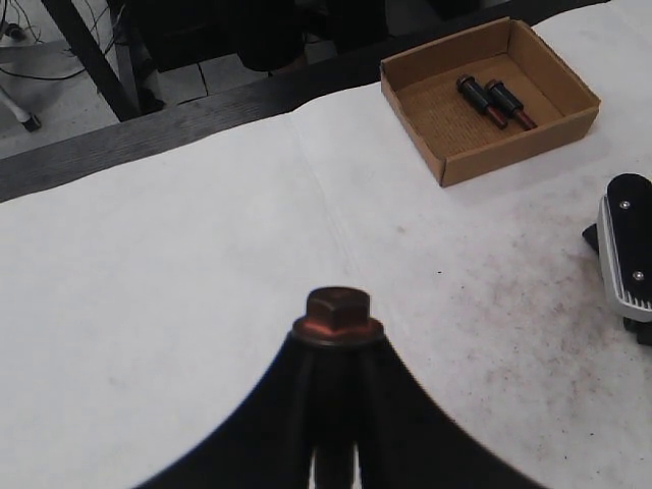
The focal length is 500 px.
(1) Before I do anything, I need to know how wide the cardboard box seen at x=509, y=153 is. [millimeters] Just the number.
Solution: 169
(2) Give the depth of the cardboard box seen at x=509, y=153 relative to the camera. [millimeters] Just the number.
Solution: 464
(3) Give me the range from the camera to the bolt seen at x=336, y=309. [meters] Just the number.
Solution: 0.106
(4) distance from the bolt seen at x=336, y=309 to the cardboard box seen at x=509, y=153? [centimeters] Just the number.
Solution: 40.3
